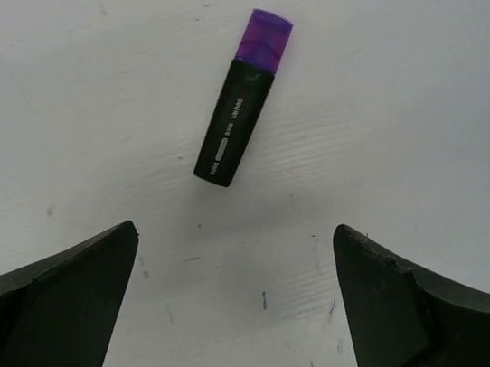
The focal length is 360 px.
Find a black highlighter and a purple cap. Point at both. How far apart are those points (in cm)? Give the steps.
Black highlighter: at (255, 63), depth ≈ 20.5 cm
Purple cap: at (268, 32), depth ≈ 20.5 cm
Gap across the image ≈ 2.0 cm
Depth gap = 20.5 - 20.5 = 0.0 cm
Straight-line distance = √(gap across the image² + depth gap²) = √(2.0² + 0.0²) = 2.0 cm
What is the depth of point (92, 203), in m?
0.225
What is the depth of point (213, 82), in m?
0.219
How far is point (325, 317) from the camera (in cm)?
23.6
